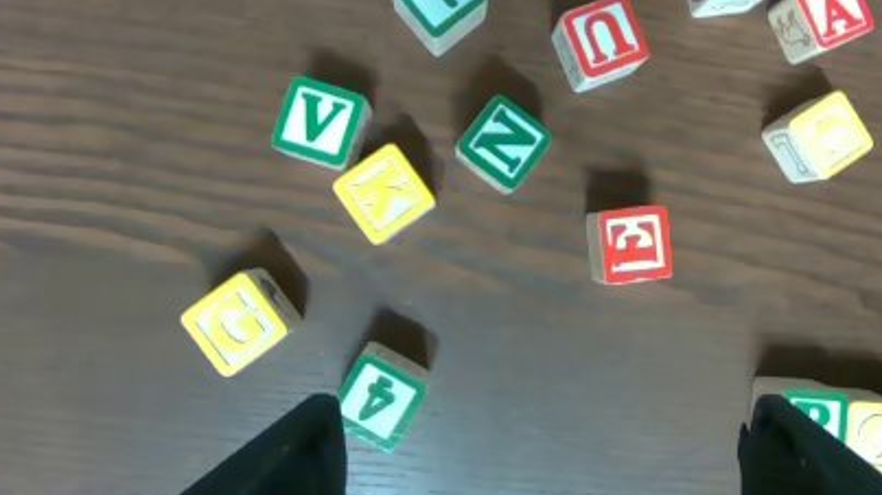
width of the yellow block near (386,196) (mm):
29
